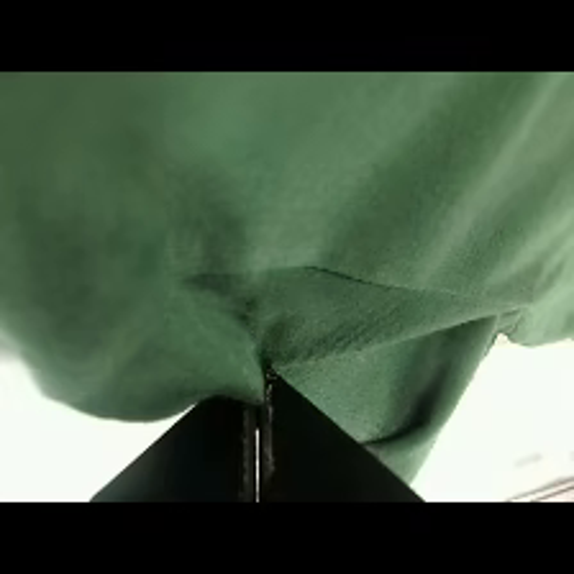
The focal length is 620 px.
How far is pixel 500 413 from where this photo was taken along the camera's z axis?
332 millimetres

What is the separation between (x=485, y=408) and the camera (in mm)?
314
